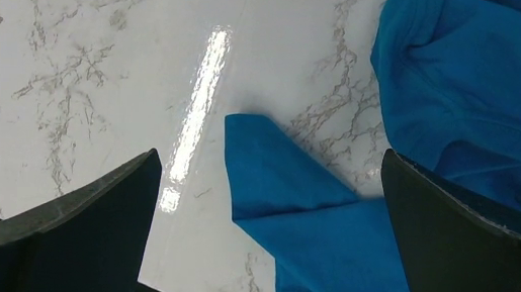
(1) By how much should the gripper move forward to bring its tips level with the blue cloth at 486,56? Answer in cm.
Solution: 6.4cm.
(2) State the lateral offset of the blue cloth at 486,56 with respect to the gripper tips. Answer in cm.
Solution: Right 10.7cm.
